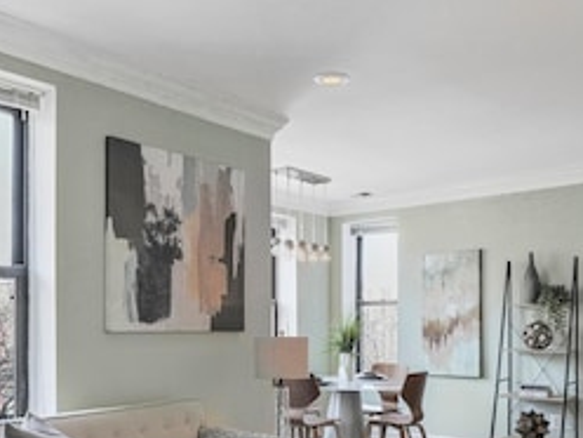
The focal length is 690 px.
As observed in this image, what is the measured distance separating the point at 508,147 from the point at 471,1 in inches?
100

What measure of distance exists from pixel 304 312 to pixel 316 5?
4470 mm

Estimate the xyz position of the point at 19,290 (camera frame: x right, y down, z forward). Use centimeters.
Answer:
(-140, 38, 347)

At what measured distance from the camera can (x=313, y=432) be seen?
5.41m

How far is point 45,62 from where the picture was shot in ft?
11.5

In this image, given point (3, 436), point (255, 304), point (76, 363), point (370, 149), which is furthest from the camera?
point (370, 149)

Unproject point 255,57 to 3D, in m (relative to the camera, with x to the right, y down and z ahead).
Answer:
(-0.20, -0.81, 3.78)

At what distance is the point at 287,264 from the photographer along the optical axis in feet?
23.8

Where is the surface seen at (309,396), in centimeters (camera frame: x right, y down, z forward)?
(14, 146, 545)

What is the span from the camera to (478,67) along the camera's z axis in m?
3.89

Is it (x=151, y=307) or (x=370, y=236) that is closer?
(x=151, y=307)

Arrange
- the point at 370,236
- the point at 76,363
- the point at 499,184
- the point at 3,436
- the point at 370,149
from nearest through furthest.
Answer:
the point at 3,436 < the point at 76,363 < the point at 370,149 < the point at 499,184 < the point at 370,236

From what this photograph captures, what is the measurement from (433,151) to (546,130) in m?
0.88

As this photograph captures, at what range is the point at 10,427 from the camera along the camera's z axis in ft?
8.73

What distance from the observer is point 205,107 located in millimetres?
4283

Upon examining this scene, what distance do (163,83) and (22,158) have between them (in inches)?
35.3

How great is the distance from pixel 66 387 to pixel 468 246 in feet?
14.6

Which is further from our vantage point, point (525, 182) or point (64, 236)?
point (525, 182)

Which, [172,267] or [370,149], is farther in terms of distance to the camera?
[370,149]

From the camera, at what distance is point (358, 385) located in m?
5.76

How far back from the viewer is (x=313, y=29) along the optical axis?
344 centimetres

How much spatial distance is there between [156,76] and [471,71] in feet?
5.68

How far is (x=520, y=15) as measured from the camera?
3.29m
